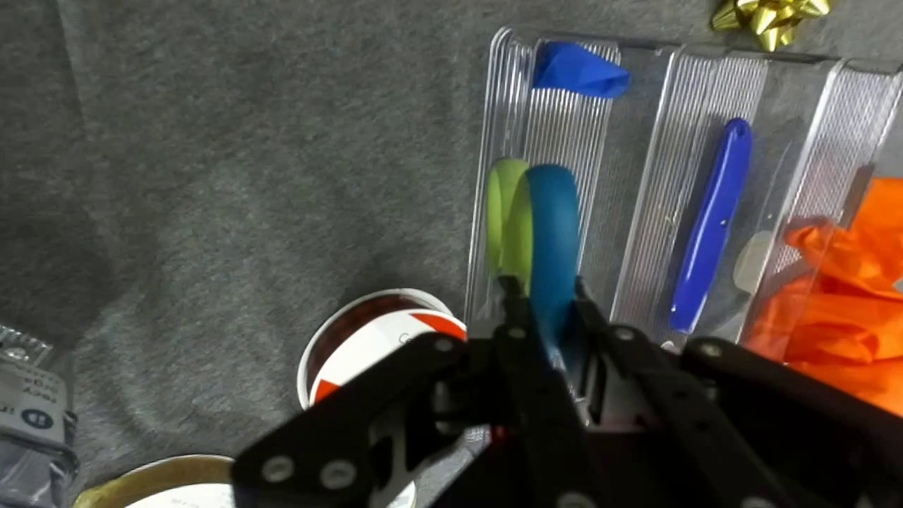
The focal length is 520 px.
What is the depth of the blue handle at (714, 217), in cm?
32.0
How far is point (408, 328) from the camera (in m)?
0.270
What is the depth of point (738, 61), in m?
0.288
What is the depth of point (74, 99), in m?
0.188
